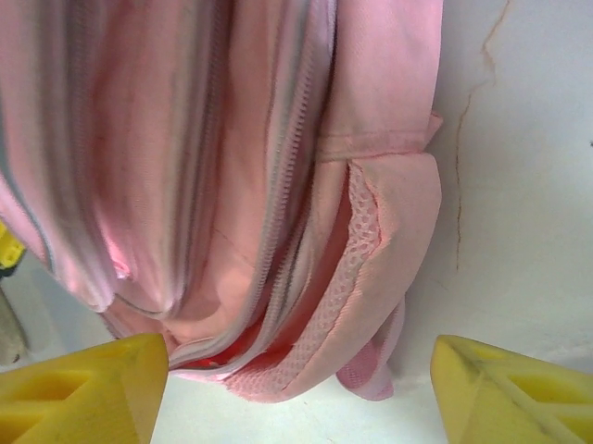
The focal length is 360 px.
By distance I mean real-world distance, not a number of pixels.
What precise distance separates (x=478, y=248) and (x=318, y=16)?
107 millimetres

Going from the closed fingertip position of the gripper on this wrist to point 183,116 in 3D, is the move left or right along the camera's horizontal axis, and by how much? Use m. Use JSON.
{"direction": "left", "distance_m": 0.035}

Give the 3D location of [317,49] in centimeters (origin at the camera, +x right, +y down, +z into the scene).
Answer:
(0.6, -4.4, 9.3)

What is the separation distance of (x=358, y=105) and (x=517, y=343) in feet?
0.381

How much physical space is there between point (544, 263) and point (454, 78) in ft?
0.251

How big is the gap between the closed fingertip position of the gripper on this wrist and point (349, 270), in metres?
0.029

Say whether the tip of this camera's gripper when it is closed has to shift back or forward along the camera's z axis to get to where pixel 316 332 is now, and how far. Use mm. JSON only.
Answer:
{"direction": "forward", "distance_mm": 30}

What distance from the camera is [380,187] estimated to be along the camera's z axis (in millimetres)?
102

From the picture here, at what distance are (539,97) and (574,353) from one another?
0.309 ft

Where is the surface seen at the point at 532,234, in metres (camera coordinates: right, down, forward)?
(0.088, 0.005, 0.133)

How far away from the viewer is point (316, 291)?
12.2 centimetres

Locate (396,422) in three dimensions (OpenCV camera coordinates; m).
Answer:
(0.052, 0.103, 0.183)

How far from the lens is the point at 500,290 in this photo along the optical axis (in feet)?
0.468

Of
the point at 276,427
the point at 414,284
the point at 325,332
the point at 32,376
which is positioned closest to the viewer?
the point at 32,376

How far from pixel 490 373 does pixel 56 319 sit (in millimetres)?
467

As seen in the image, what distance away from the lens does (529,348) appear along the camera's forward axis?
0.141m

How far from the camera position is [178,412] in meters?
0.302

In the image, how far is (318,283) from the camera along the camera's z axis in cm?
12.0

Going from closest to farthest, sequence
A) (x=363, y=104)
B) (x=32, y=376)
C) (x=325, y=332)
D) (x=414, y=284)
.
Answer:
(x=32, y=376)
(x=363, y=104)
(x=325, y=332)
(x=414, y=284)

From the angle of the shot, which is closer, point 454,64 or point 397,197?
point 397,197

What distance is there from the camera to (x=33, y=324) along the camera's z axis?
0.458 m

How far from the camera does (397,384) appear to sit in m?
0.178

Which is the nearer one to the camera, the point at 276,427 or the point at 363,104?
the point at 363,104

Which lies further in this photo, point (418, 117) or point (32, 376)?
point (418, 117)

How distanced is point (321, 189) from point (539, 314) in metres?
0.101

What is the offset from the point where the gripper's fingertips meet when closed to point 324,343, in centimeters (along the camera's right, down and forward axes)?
(0.9, 0.8, 3.2)

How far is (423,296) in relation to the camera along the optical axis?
0.528 ft
